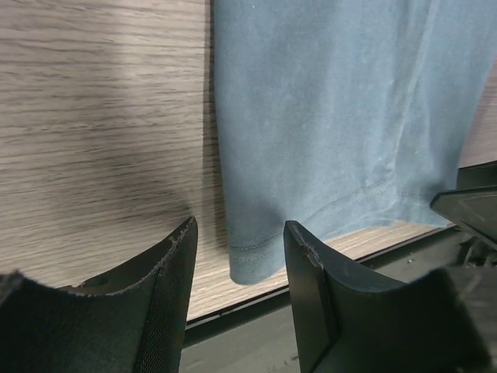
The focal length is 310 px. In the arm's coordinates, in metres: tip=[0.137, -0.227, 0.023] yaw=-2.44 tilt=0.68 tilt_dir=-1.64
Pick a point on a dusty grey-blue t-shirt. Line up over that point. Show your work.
Dusty grey-blue t-shirt: at (347, 99)
Spot straight below the gripper: (242, 225)
Error right in the image ~ 0.064 m
Error up in the image ~ 0.056 m
Image right, in the arm's axes = (cos(yaw), sin(yaw)) = (cos(-2.44), sin(-2.44)) = (-0.764, -0.645)
Image up, in the arm's axes = (-sin(yaw), cos(yaw)) = (0.645, -0.764)
Move = error right * image right + error up * image up = 0.064 * (-0.764, -0.645) + 0.056 * (0.645, -0.764) = (-0.013, -0.084) m
Goal = tip + move = (0.137, -0.227) + (-0.013, -0.084) = (0.124, -0.311) m
Length of the move = sqrt((-0.013)**2 + (-0.084)**2) = 0.085 m
Already lined up (within 0.02 m)? 0.085 >= 0.02, so no
